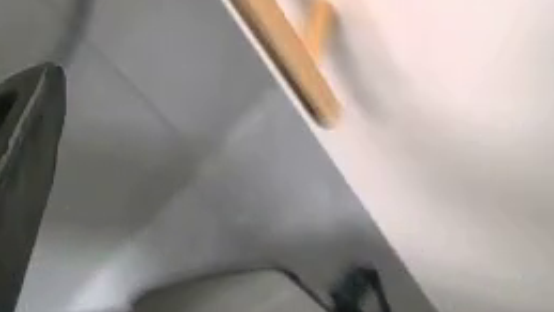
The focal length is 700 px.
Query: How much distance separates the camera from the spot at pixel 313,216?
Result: The camera is separated from the spot at pixel 313,216 by 89.2 centimeters.
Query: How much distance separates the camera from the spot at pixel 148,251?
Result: The camera is separated from the spot at pixel 148,251 by 100.8 centimeters.
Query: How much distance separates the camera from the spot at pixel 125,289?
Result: The camera is separated from the spot at pixel 125,289 by 102.5 centimeters.
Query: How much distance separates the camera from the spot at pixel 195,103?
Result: The camera is separated from the spot at pixel 195,103 by 94.9 centimeters.
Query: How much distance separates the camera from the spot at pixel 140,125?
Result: The camera is separated from the spot at pixel 140,125 by 91.8 centimeters.
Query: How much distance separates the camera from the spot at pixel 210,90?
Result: The camera is separated from the spot at pixel 210,90 by 95.1 centimeters.
